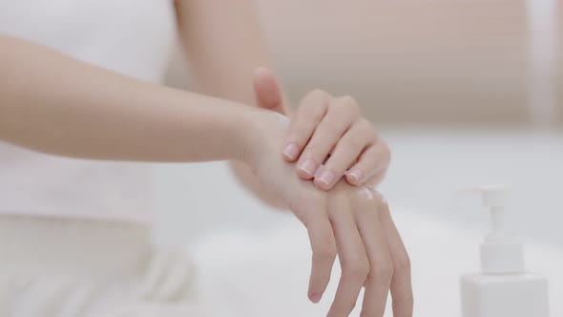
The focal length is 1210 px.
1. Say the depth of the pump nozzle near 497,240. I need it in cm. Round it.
80 cm.
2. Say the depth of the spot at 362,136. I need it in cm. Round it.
85 cm.
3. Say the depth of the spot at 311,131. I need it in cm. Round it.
82 cm.
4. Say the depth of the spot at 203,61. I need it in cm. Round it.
117 cm.
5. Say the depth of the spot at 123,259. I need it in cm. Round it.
94 cm.
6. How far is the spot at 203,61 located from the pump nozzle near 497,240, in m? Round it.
0.45 m.
